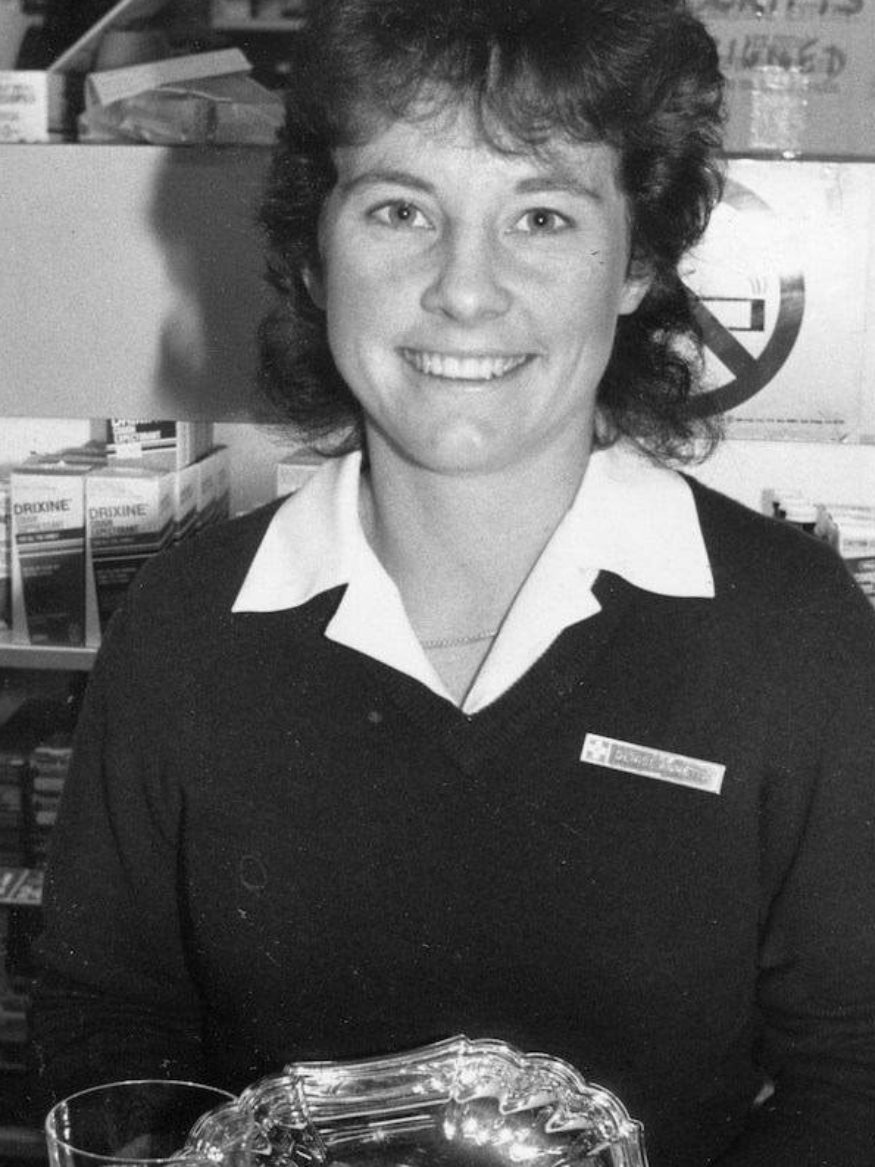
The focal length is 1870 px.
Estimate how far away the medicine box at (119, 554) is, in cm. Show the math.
Edge pixels: (100, 467), (100, 638)
Real span ≈ 22.7 cm
Apparent span = 638 - 467 = 171 px
Depth = focal length · real span / apparent span = 1870 · 22.7 / 171 = 248.2 cm
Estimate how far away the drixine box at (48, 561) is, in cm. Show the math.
Edge pixels: (54, 458), (43, 646)
Real span ≈ 25.3 cm
Apparent span = √((54 - 43)² + (646 - 458)²) = 188 px
Depth = focal length · real span / apparent span = 1870 · 25.3 / 188 = 251.7 cm
